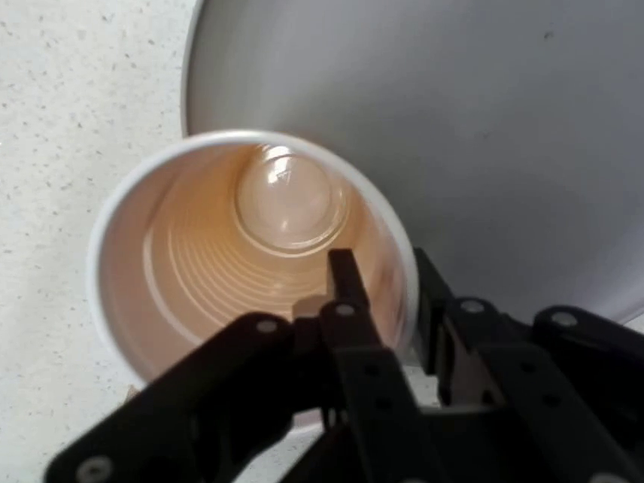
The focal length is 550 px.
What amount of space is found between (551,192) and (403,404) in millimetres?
213

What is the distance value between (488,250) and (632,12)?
12.0cm

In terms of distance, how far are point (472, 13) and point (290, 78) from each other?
80 millimetres

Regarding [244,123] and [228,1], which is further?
[244,123]

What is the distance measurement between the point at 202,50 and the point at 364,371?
0.570 feet

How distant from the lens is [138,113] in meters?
0.248

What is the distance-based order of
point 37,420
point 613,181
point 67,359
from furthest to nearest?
point 37,420
point 67,359
point 613,181

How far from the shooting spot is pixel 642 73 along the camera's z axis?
0.246 m

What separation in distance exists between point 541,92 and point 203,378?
0.210 meters

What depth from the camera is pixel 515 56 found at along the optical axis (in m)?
0.241

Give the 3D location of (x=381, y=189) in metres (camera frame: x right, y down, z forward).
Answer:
(0.029, -0.025, 0.269)

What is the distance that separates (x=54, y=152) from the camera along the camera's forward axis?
0.838 ft

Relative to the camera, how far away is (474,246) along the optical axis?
11.20 inches

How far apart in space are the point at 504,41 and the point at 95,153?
0.192m

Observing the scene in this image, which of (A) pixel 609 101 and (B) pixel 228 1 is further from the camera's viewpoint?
(A) pixel 609 101

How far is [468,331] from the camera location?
0.121m

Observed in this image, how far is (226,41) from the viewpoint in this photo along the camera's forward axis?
228 millimetres

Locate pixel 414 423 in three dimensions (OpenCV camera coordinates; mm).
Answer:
(14, 27, 84)

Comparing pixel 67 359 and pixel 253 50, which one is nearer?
pixel 253 50

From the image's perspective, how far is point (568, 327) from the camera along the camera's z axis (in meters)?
0.124

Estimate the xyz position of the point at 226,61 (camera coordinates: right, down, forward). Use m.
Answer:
(-0.041, -0.078, 0.232)

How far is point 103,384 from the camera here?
0.326 meters

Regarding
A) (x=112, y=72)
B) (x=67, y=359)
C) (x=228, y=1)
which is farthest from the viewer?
(x=67, y=359)
